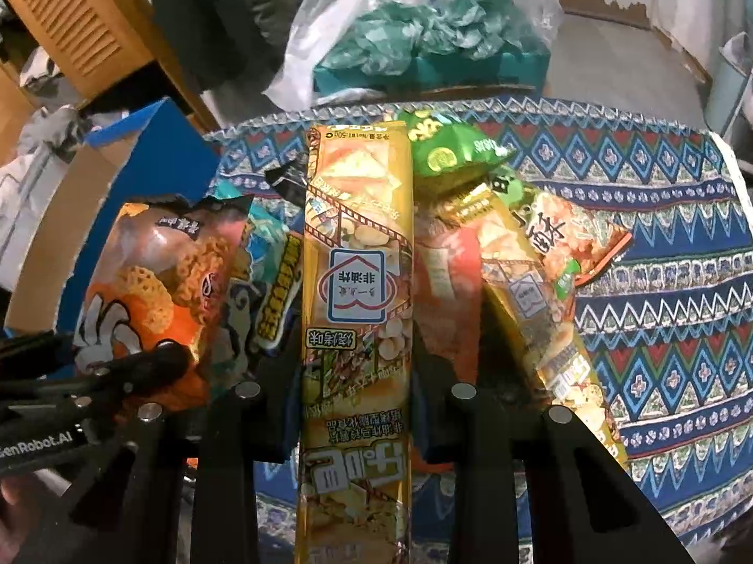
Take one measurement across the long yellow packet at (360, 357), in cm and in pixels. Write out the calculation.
Real size ≈ 3.3 cm
Opposite edges: (303, 356), (410, 359)
Size in the image = √((410 - 303)² + (359 - 356)²) = 107 px
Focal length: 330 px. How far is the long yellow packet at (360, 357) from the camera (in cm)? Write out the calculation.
Depth = focal length · real size / size in the image = 330 · 3.3 / 107 = 10.2 cm
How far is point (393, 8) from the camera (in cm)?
36.1
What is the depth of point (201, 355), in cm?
14.3
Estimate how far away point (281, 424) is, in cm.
7.0
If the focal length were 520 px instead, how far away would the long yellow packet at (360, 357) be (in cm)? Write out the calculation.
Depth = focal length · real size / size in the image = 520 · 3.3 / 107 = 16.0 cm
